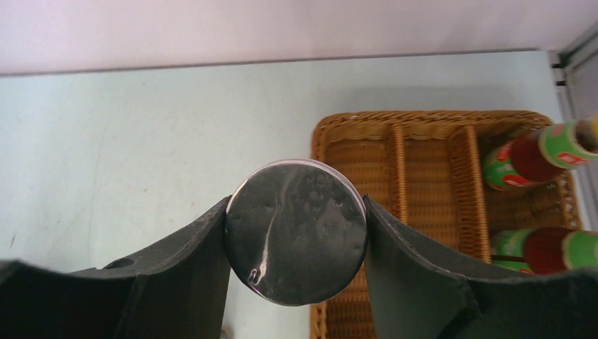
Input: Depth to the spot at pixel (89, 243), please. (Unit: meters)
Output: I'd estimate 0.420m.
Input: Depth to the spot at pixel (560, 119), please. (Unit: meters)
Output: I'd estimate 0.423m.
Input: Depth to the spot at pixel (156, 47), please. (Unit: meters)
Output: I'd estimate 0.449m.
